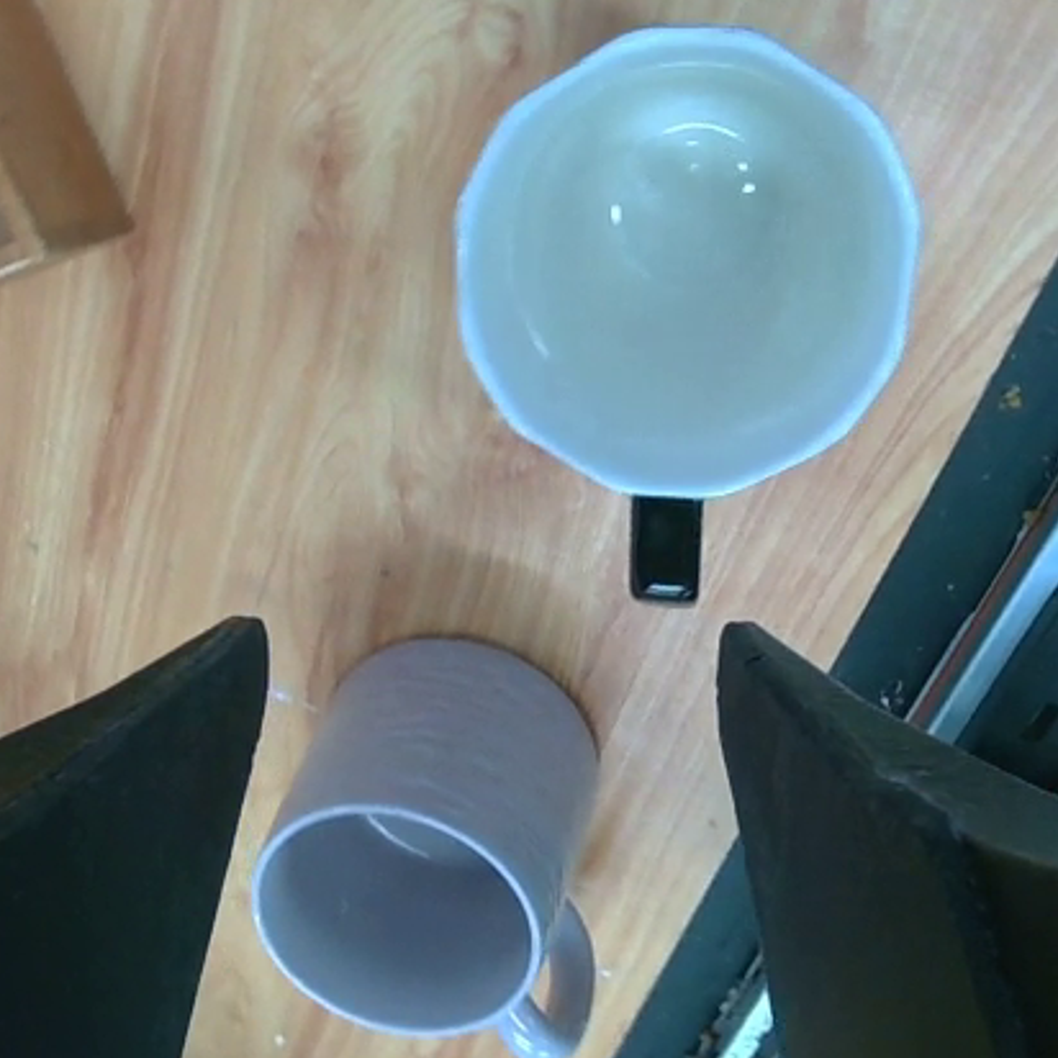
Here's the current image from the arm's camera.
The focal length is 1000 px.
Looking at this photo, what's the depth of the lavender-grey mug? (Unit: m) 0.335 meters
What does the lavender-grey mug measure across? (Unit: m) 0.088 meters
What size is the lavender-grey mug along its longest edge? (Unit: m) 0.124 meters
